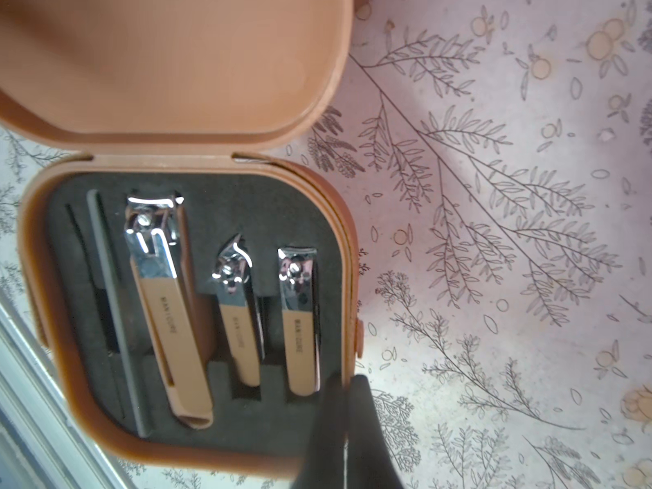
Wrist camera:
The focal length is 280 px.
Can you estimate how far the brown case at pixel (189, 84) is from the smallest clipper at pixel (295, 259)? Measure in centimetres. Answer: They're about 5.5 centimeters apart.
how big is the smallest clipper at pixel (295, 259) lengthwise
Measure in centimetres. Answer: I'd put the smallest clipper at pixel (295, 259) at 5.1 centimeters.
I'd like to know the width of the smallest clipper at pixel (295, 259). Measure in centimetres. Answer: Best guess: 1.1 centimeters.
